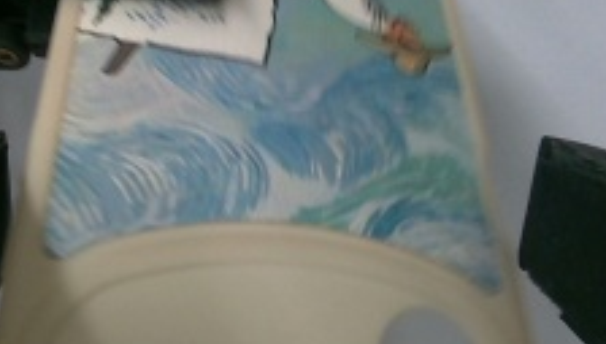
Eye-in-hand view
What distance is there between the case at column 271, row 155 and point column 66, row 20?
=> approx. 4.7 cm
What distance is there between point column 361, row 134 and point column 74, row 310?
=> approx. 4.8 cm
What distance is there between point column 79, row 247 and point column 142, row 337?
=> approx. 1.4 cm
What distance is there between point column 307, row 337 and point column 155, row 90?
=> approx. 4.0 cm
